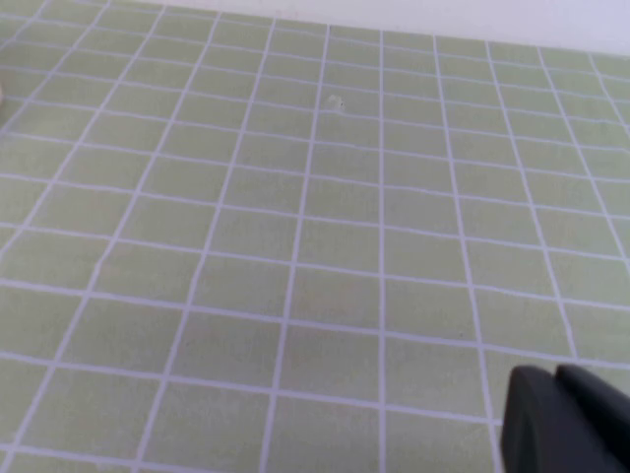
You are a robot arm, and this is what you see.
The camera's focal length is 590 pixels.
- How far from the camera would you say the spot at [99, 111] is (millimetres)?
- 370 millimetres
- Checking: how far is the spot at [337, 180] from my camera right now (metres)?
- 0.361 metres
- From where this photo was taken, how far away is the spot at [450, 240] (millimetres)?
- 339 millimetres
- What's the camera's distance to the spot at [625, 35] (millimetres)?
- 525 millimetres
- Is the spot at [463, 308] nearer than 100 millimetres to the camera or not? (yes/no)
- no
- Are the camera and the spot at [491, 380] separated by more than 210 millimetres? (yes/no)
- yes
